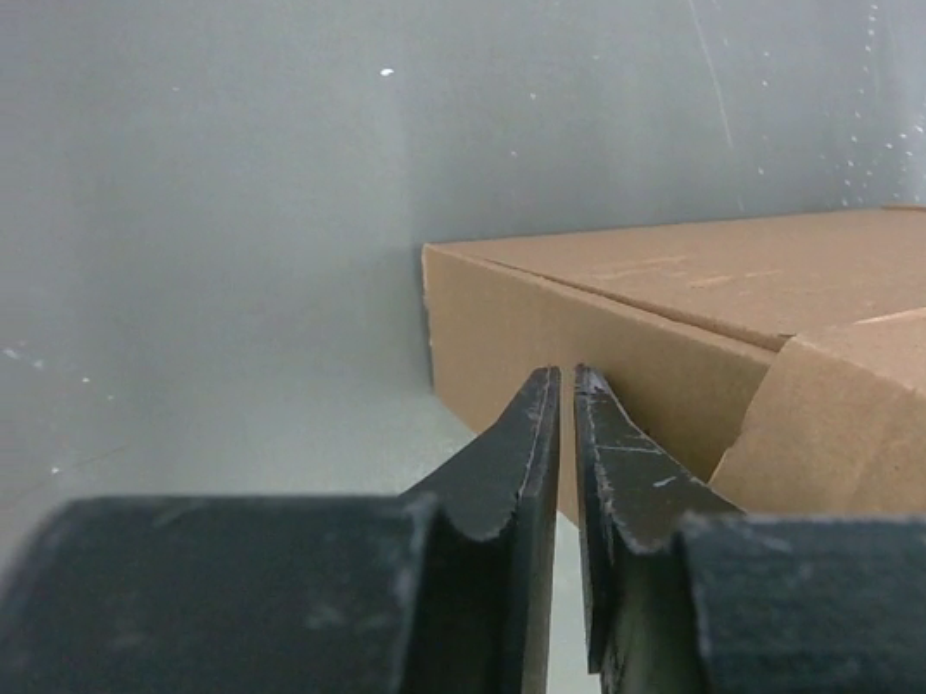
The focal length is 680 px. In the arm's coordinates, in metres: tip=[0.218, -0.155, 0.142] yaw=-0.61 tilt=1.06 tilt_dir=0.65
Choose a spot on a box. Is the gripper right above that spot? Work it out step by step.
Box: pixel (900, 358)
Where the gripper would land: (408, 379)
Error right in the picture ≈ 0.025 m
Error up in the picture ≈ 0.005 m
Picture right, in the arm's axes = (cos(yaw), sin(yaw)) = (cos(-0.61), sin(-0.61)) = (0.820, -0.573)
Picture up, in the arm's axes = (-sin(yaw), cos(yaw)) = (0.573, 0.820)
Move = error right · picture right + error up · picture up = 0.025 · (0.820, -0.573) + 0.005 · (0.573, 0.820) = (0.023, -0.010) m
Goal = tip + move = (0.218, -0.155) + (0.023, -0.010) = (0.241, -0.165) m
Length of the move = √(0.023² + (-0.010)²) = 0.025 m
Lined up (within 0.02 m)? 0.025 ≥ 0.02, so no
